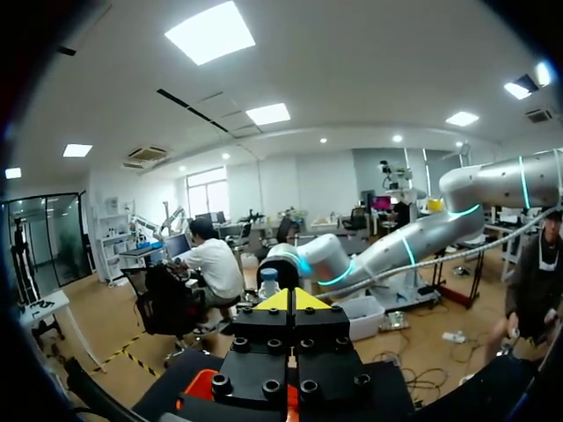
What's the depth to pixel (348, 194)? Round it.
4.9 m, roughly.
What's the depth to pixel (419, 316)? Round it.
1.4 m, roughly.
What's the depth to pixel (335, 151)? Round it.
4.8 m, roughly.
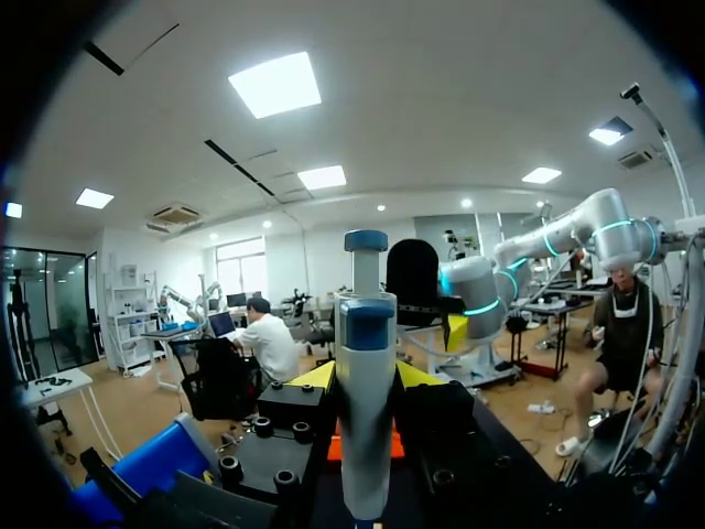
What's the depth to pixel (224, 136)? Round it.
1.6 m, roughly.
What's the depth to pixel (282, 159)? Round it.
2.4 m, roughly.
What's the depth to pixel (243, 190)? Round it.
2.9 m, roughly.
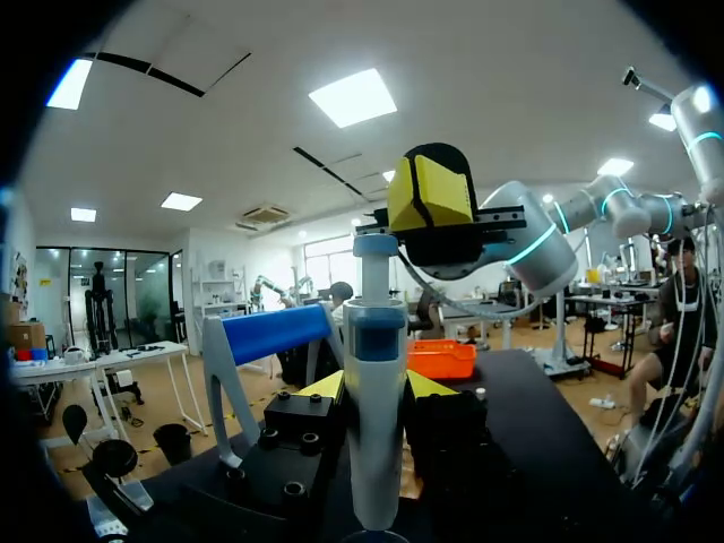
What's the depth to pixel (345, 207)? Round it.
4.4 m, roughly.
What's the depth to pixel (508, 174)? Round it.
3.2 m, roughly.
What's the depth to pixel (190, 337)? Round it.
3.8 m, roughly.
